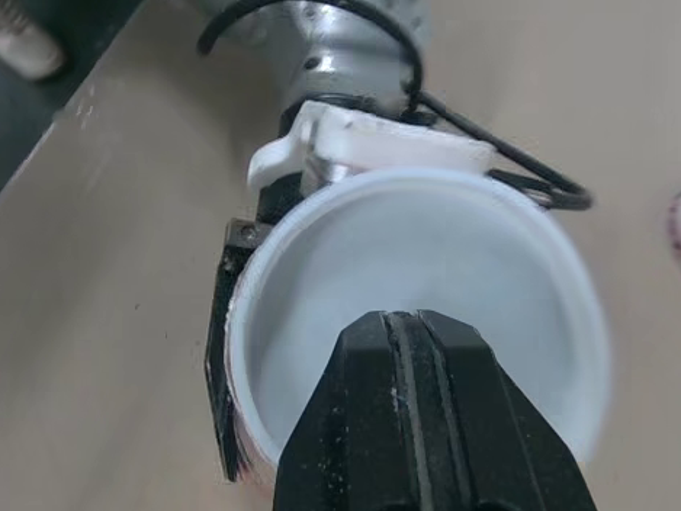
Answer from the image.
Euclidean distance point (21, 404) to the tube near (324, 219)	16.1 cm
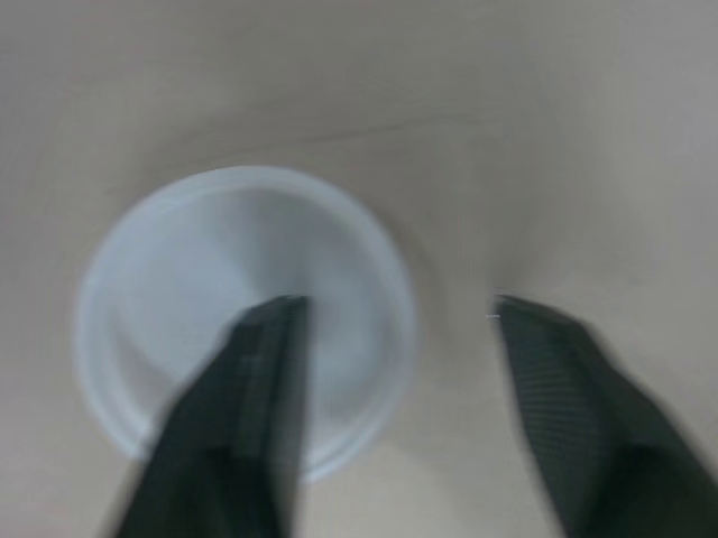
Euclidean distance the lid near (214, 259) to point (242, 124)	3.0 cm
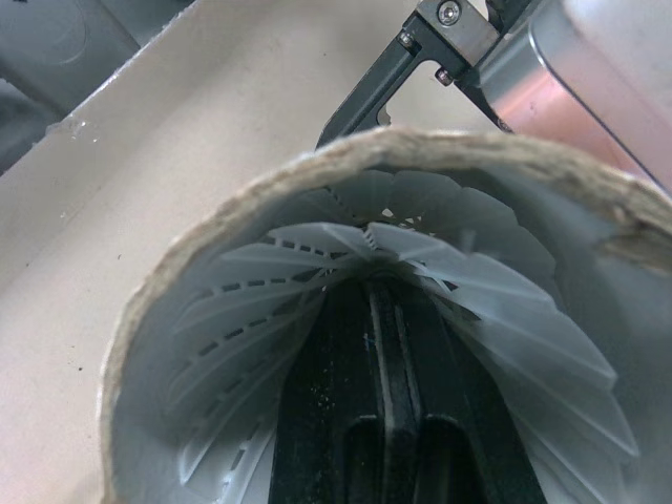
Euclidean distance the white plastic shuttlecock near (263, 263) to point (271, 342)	2.0 cm
